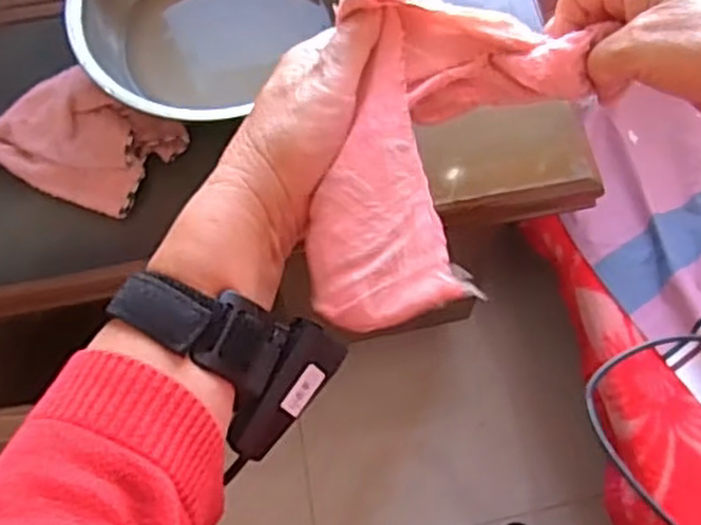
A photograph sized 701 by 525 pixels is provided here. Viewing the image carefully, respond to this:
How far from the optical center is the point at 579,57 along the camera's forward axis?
38.4 centimetres

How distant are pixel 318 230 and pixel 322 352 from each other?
60mm

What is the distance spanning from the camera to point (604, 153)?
107.5 cm

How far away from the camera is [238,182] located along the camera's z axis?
0.36 meters

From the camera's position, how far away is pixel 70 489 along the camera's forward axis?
29.5 cm

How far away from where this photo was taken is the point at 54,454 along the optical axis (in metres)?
0.30

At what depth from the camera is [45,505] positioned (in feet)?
0.95

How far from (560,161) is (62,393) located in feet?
1.79

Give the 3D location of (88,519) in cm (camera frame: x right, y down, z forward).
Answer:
(-9.1, 8.8, 29.3)

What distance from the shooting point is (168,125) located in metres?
0.75

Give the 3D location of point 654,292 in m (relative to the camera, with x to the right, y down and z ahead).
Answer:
(0.414, 0.037, 1.013)

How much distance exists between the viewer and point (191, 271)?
342mm

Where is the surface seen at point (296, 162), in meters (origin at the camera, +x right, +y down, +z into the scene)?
(-0.024, -0.049, 0.364)

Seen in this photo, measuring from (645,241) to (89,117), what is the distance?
2.378 feet

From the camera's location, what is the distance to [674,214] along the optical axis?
3.462ft

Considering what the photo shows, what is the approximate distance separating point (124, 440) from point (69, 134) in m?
0.50

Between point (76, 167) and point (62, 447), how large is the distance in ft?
1.59

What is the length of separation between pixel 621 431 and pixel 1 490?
0.86 metres
